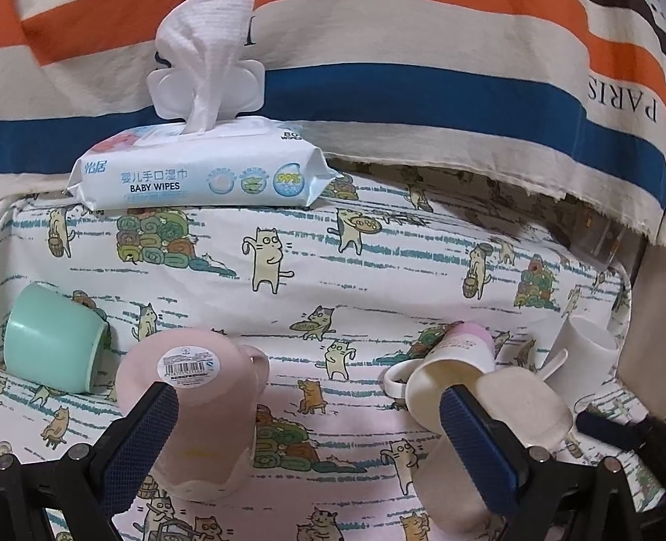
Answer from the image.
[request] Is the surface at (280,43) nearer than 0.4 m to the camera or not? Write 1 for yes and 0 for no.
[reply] 1
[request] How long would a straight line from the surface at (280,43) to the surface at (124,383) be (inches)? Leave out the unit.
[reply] 12.0
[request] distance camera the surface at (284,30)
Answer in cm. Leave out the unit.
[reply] 23.0
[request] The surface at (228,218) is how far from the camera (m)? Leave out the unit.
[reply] 0.233
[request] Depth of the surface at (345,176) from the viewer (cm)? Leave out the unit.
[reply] 34.4
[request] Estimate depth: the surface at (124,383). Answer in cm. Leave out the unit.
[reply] 12.8
